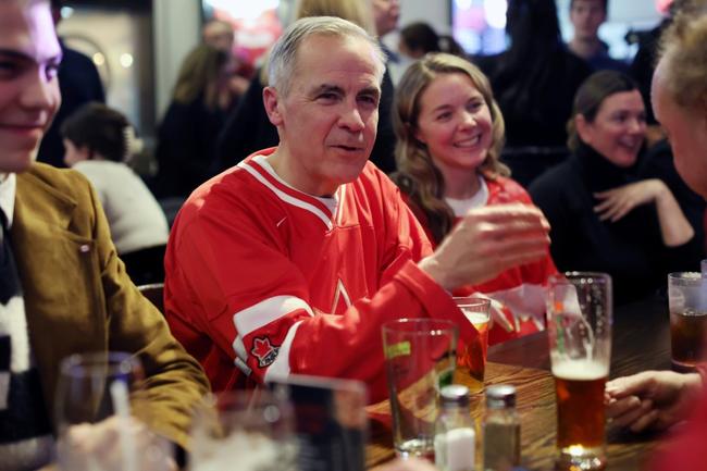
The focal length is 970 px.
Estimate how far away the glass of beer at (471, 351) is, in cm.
171.0
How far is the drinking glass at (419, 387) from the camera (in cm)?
132.6
